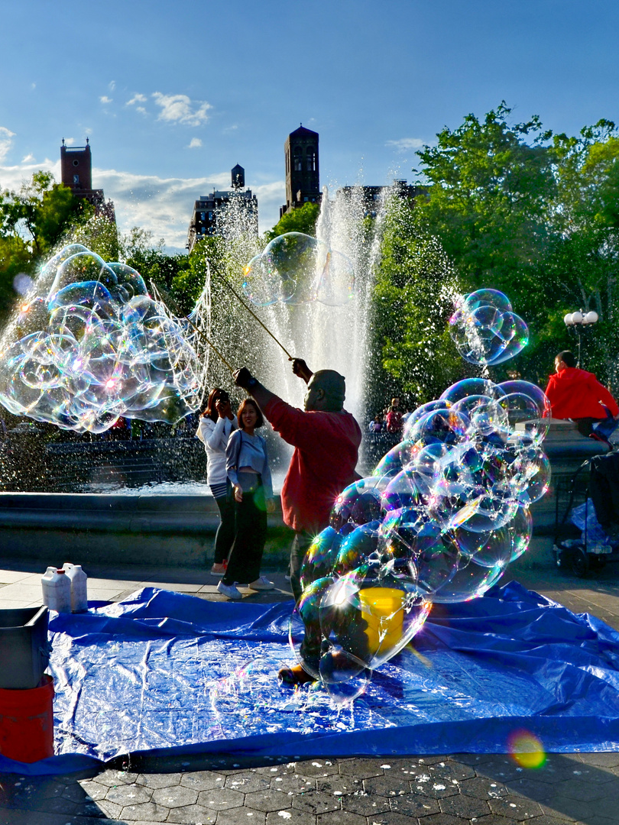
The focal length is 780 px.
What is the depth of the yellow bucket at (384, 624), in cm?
429.7
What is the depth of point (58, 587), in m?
6.250
